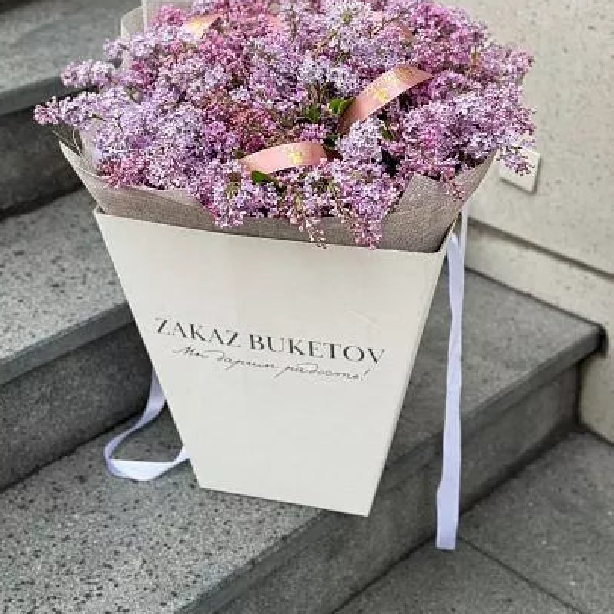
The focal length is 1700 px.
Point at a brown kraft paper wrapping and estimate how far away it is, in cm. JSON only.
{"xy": [397, 226], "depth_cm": 186.4}
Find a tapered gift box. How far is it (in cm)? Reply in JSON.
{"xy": [279, 335], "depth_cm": 201.5}
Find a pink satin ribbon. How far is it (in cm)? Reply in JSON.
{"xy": [382, 93], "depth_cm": 189.9}
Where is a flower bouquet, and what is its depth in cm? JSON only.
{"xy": [287, 206], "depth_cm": 183.7}
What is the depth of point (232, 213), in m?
1.820
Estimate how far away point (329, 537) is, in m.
2.246
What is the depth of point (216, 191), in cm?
182.4
